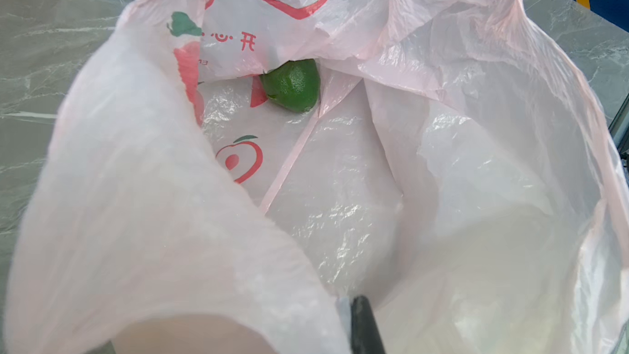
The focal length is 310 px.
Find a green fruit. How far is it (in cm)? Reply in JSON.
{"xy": [292, 82], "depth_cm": 31.5}
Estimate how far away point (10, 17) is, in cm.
38.8
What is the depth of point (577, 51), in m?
0.451
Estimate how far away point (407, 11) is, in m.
0.225
